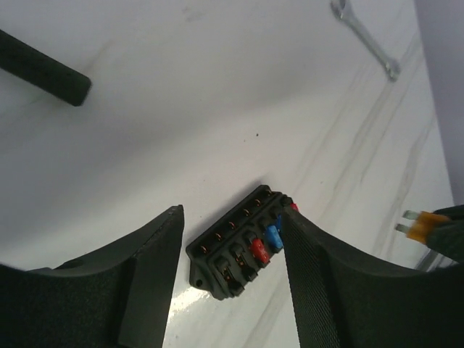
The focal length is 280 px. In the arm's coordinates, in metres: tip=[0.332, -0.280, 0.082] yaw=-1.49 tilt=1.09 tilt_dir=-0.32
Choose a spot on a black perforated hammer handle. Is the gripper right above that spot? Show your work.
Black perforated hammer handle: pixel (19, 59)
Going straight down, the gripper lands at: (163, 206)
Gap right in the image ≈ -0.089 m
Gap up in the image ≈ 0.079 m
Image right, in the arm's axes = (cos(yaw), sin(yaw)) = (cos(-1.49), sin(-1.49)) = (0.081, -0.997)
Image up, in the arm's axes = (-sin(yaw), cos(yaw)) = (0.997, 0.081)
Move = gap right × image right + gap up × image up = -0.089 × (0.081, -0.997) + 0.079 × (0.997, 0.081) = (0.072, 0.095) m
New position = tip + move = (0.332, -0.280) + (0.072, 0.095) = (0.404, -0.185) m
Length of the move = √(0.072² + 0.095²) = 0.119 m
Lined up (within 0.02 m)? 0.119 ≥ 0.02, so no
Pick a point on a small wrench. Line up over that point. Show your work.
Small wrench: pixel (346, 17)
Going straight down, the gripper lands at: (163, 206)
Gap right in the image ≈ 0.238 m
Gap up in the image ≈ 0.236 m
Image right, in the arm's axes = (cos(yaw), sin(yaw)) = (cos(-1.49), sin(-1.49)) = (0.081, -0.997)
Image up, in the arm's axes = (-sin(yaw), cos(yaw)) = (0.997, 0.081)
Move = gap right × image right + gap up × image up = 0.238 × (0.081, -0.997) + 0.236 × (0.997, 0.081) = (0.255, -0.218) m
New position = tip + move = (0.332, -0.280) + (0.255, -0.218) = (0.587, -0.498) m
Length of the move = √(0.255² + (-0.218)²) = 0.335 m
Already lined up (within 0.02 m)? 0.335 ≥ 0.02, so no
